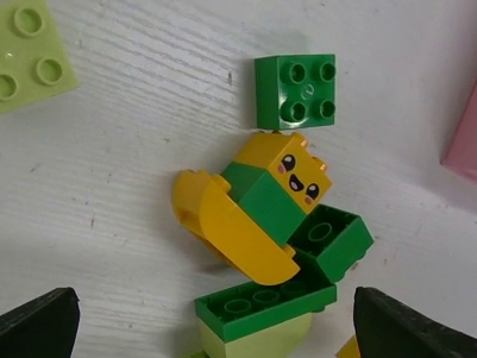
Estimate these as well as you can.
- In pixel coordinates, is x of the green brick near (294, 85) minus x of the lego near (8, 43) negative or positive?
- Positive.
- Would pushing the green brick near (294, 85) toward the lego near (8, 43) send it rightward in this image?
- No.
